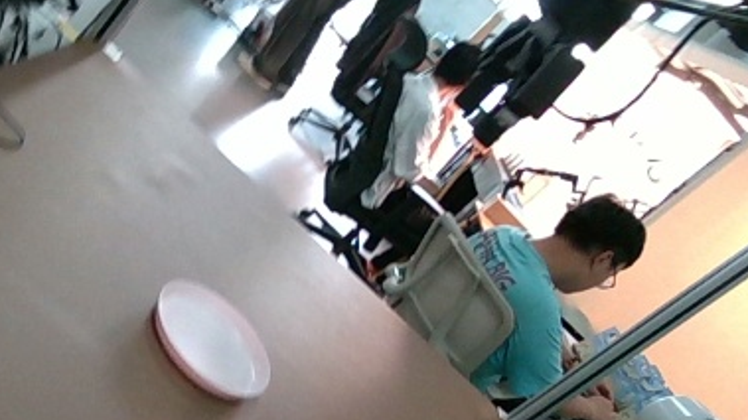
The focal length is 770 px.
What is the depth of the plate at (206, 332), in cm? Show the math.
Actual span ≈ 18.6 cm
Edge pixels: (161, 292), (262, 393)
Apparent span = sqrt((262 - 161)^2 + (393 - 292)^2) = 143 px
Depth = focal length * actual span / apparent span = 770 * 18.6 / 143 = 100.2 cm
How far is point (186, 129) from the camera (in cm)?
150.1
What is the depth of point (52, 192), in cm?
99.9
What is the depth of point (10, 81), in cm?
112.1
